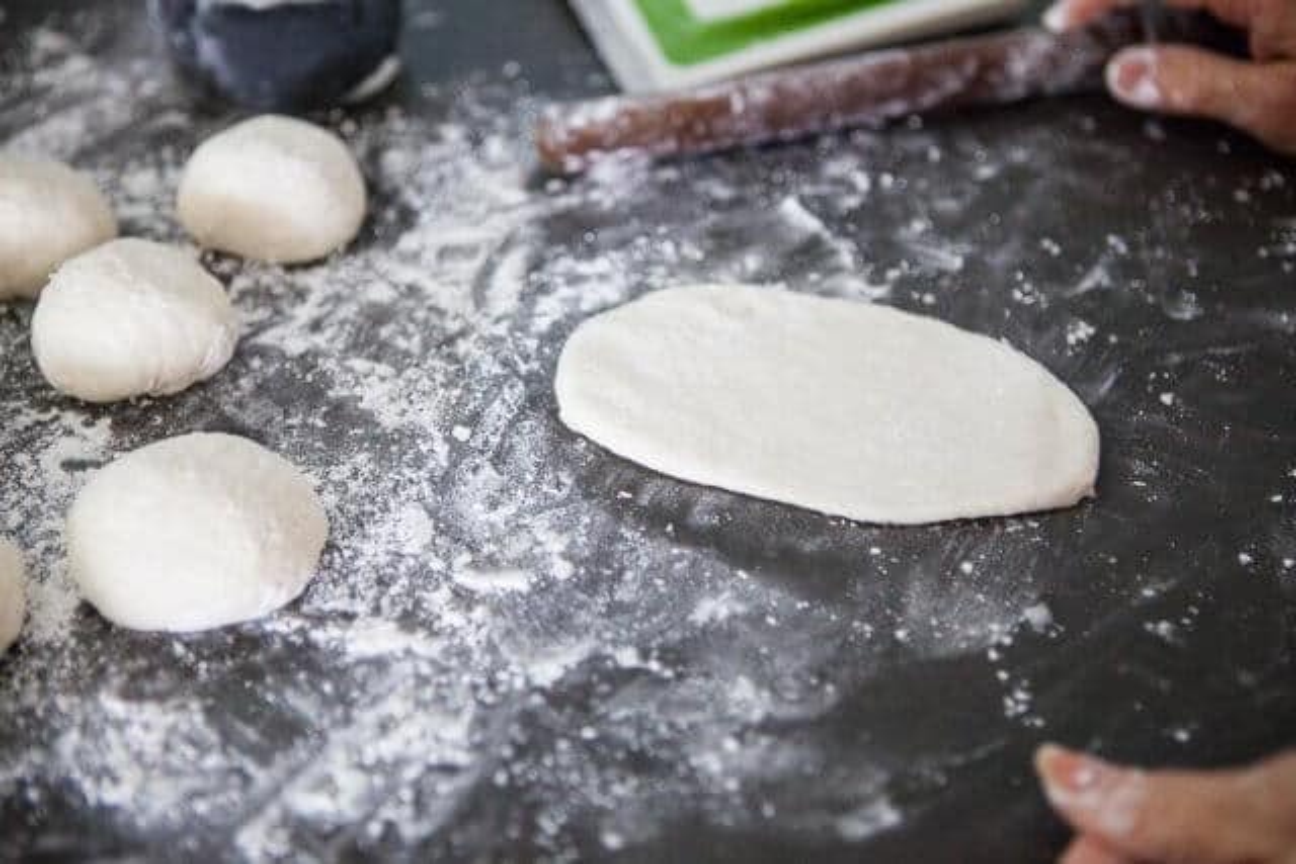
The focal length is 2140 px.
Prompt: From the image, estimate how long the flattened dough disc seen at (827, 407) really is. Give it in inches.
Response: I'd say 7.4 in.

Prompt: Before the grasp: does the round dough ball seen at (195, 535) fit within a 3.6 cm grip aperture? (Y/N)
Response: N

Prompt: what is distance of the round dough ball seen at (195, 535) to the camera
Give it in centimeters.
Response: Looks like 66.5 cm.

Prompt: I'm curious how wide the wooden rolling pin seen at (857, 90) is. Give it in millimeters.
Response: Looks like 25 mm.

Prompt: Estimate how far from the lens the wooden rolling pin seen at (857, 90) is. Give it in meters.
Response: It's 0.851 m away.

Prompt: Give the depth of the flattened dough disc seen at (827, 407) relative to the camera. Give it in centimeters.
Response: About 73.7 cm from the camera.

